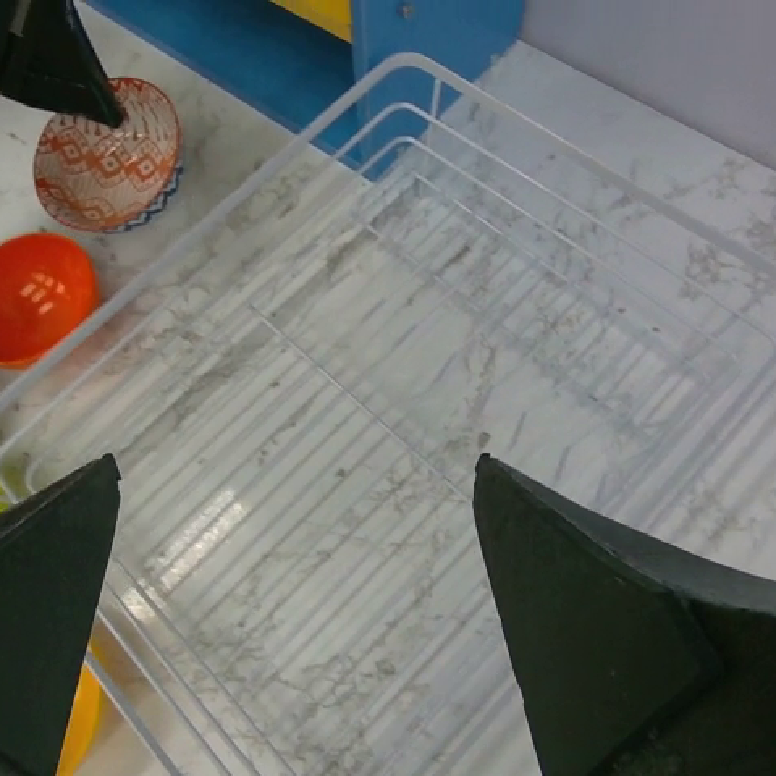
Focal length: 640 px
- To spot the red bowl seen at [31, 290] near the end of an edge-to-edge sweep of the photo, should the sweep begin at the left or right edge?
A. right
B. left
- A
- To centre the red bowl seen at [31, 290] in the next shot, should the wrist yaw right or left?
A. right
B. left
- B
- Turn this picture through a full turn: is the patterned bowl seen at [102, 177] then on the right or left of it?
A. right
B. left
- B
